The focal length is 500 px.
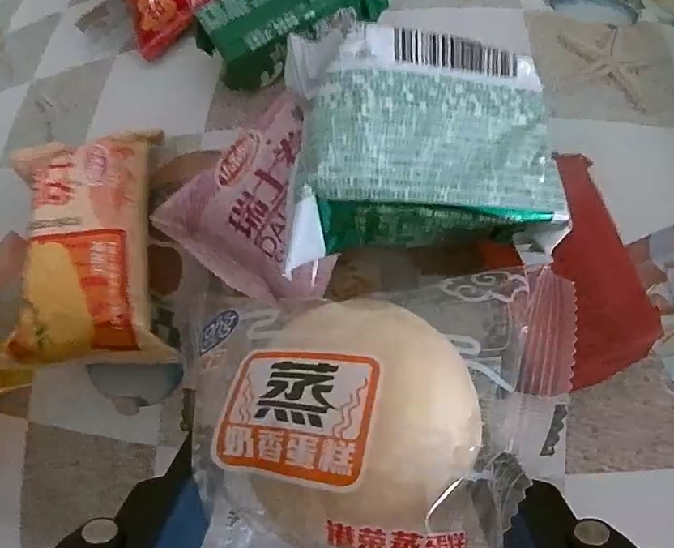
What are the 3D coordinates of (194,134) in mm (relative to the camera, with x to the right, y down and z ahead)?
(-58, -58, 194)

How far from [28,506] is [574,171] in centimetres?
23.1

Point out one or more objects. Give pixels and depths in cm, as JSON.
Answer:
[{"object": "steamed-cake packet", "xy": [347, 421], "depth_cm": 8.6}]

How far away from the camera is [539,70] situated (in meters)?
0.17

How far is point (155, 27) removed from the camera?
0.21 meters

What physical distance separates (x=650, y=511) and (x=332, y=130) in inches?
5.59

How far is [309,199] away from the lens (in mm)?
107

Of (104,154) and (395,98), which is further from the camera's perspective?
(104,154)

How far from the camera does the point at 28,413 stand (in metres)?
0.17

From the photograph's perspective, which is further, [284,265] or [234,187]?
[234,187]

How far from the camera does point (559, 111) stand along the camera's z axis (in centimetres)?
16.6

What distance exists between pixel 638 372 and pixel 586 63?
121 mm

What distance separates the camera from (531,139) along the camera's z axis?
0.11 m

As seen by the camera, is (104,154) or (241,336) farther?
(104,154)

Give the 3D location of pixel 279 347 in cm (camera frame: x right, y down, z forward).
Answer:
(-1.2, 1.5, 10.0)

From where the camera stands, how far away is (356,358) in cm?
9.2

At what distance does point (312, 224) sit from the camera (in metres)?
0.11

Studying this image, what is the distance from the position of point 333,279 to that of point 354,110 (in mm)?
66
